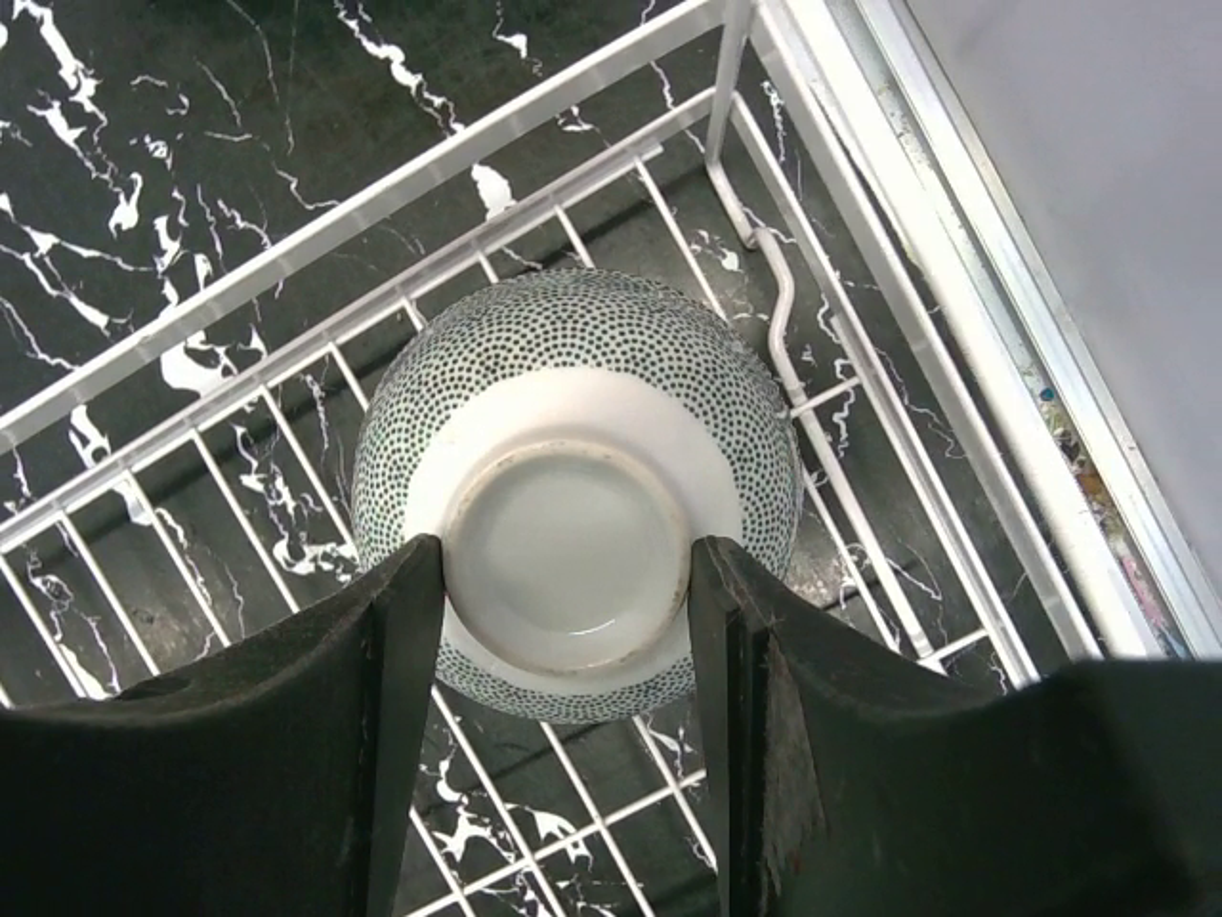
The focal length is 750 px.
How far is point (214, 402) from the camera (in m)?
0.219
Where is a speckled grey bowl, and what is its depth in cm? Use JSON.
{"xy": [573, 383], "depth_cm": 14.8}
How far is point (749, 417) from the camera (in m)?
0.158
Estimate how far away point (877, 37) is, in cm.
26.5
